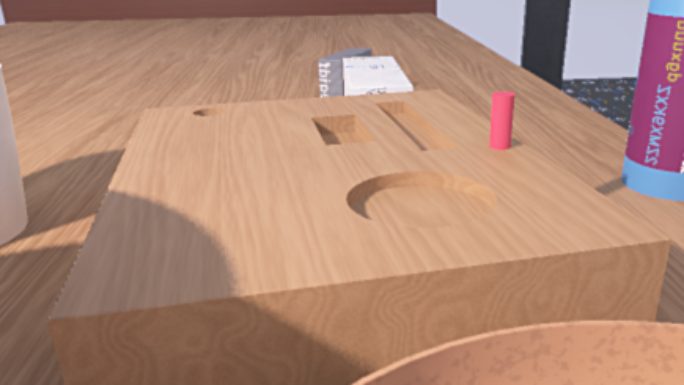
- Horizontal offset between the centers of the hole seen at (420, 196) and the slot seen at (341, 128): 92mm
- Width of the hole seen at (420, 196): 51mm
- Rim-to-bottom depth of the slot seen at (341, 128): 9mm
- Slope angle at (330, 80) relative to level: 90°
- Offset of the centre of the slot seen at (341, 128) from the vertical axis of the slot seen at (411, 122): 34mm
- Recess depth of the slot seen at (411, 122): 7mm
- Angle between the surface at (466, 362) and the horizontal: 89°
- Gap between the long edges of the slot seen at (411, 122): 16mm
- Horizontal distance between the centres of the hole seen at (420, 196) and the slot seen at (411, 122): 96mm
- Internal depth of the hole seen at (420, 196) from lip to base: 6mm
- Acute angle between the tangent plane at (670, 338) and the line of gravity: 1°
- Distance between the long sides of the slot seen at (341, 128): 22mm
